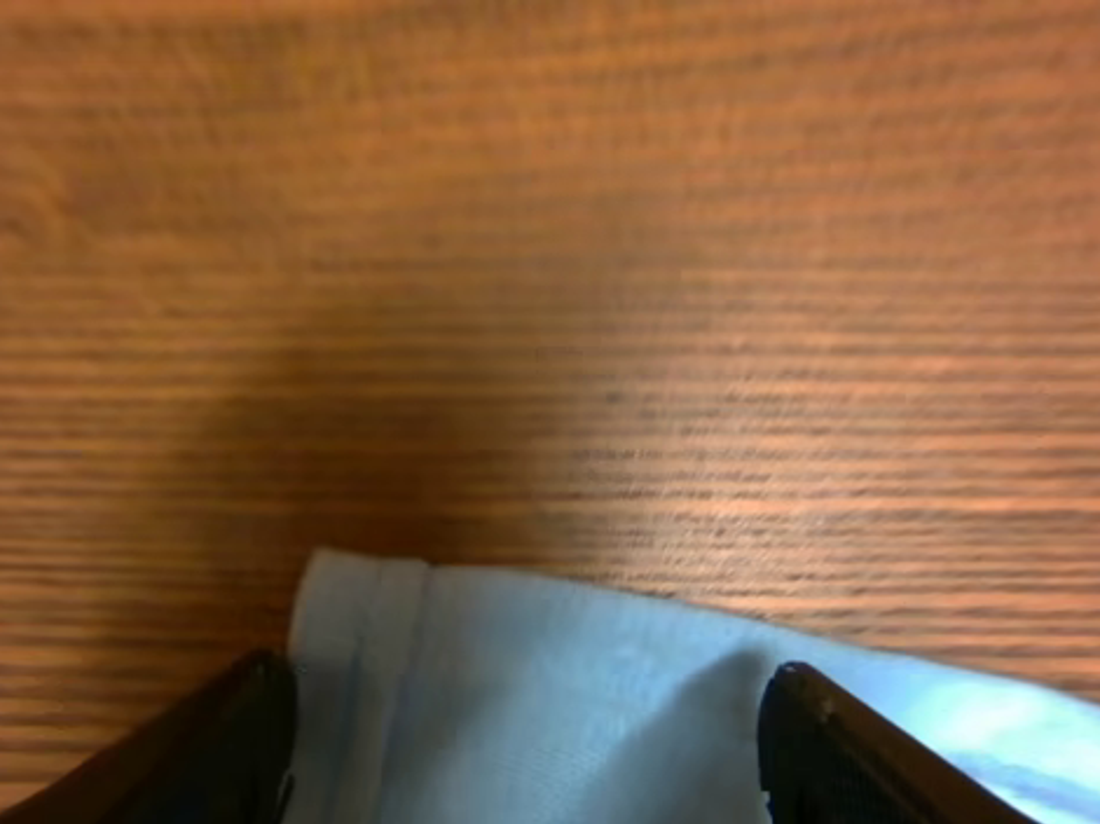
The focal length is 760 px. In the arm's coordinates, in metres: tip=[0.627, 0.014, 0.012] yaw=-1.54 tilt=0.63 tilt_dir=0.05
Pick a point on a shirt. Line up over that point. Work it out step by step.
Shirt: at (483, 701)
Spot straight below the gripper: (527, 681)
Gap right in the image ≈ -0.006 m
Gap up in the image ≈ -0.003 m
Image right, in the arm's axes = (cos(yaw), sin(yaw)) = (cos(-1.54), sin(-1.54)) = (0.031, -1.000)
Image up, in the arm's axes = (-sin(yaw), cos(yaw)) = (1.000, 0.031)
Move = gap right × image right + gap up × image up = -0.006 × (0.031, -1.000) + (-0.003) × (1.000, 0.031) = (-0.003, 0.006) m
New position = tip + move = (0.627, 0.014) + (-0.003, 0.006) = (0.624, 0.020) m
Length of the move = √((-0.003)² + 0.006²) = 0.007 m
Lined up before moving (within 0.02 m)? 0.007 < 0.02, so yes
